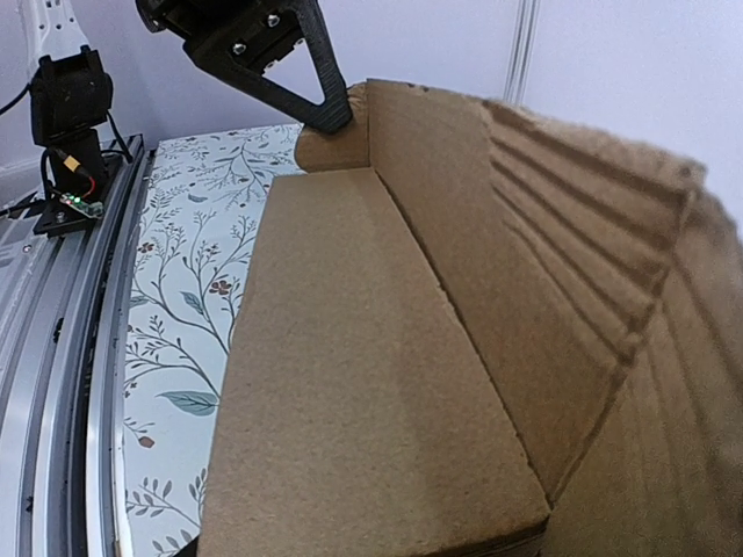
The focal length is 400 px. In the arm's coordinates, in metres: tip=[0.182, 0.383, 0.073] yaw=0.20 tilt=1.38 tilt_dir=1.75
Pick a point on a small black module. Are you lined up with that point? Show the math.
Small black module: at (69, 98)
Spot straight below the gripper: (377, 480)
Gap right in the picture ≈ -0.290 m
Gap up in the picture ≈ 0.278 m
Picture right, in the arm's axes = (cos(yaw), sin(yaw)) = (cos(0.20), sin(0.20)) = (0.980, 0.199)
Picture up, in the arm's axes = (-sin(yaw), cos(yaw)) = (-0.199, 0.980)
Move = gap right × picture right + gap up × picture up = -0.290 × (0.980, 0.199) + 0.278 × (-0.199, 0.980) = (-0.340, 0.215) m
New position = tip + move = (0.182, 0.383) + (-0.340, 0.215) = (-0.158, 0.598) m
Distance to move = √((-0.340)² + 0.215²) = 0.402 m
Lined up (within 0.02 m)? 0.402 ≥ 0.02, so no
